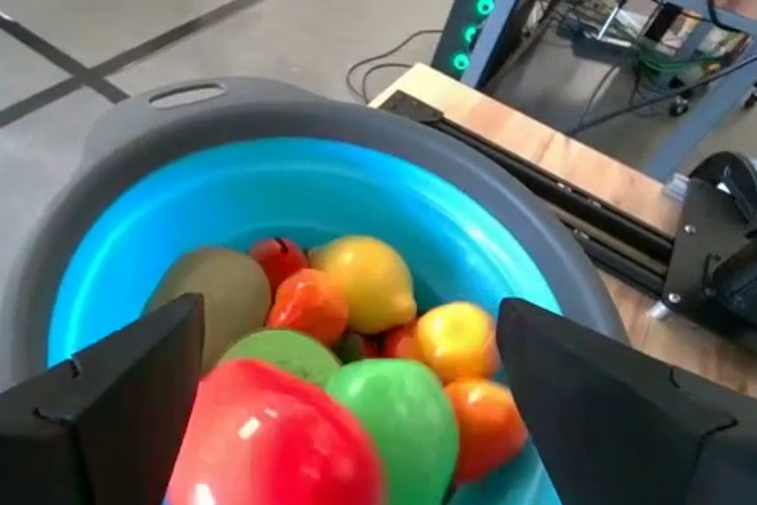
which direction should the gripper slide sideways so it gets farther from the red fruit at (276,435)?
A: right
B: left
A
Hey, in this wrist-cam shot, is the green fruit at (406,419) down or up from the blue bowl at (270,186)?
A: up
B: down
B
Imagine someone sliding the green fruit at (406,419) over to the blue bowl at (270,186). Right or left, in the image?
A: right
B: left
B
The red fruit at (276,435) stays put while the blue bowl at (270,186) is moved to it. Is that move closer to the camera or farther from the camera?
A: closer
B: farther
A
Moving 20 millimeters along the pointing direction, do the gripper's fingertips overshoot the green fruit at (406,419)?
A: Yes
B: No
B
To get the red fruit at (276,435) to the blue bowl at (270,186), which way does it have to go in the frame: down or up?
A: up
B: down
A
